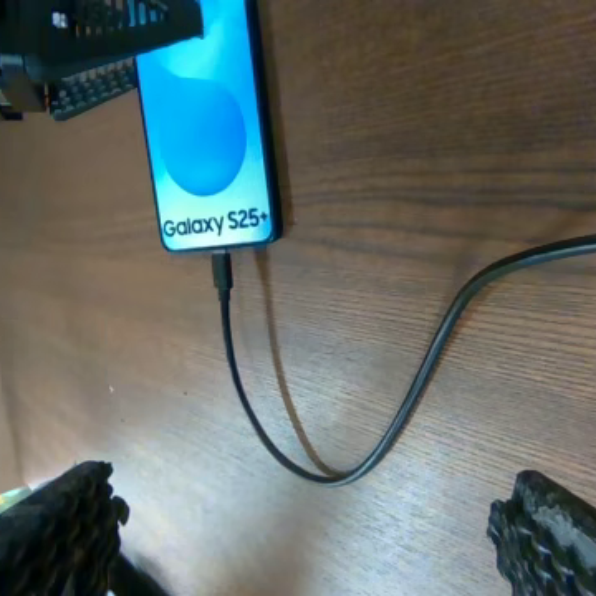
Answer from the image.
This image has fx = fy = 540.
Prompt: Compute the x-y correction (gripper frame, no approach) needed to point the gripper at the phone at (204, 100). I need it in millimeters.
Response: 57 mm to the left; 49 mm up

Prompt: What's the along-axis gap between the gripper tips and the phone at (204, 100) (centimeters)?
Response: 21.6 cm

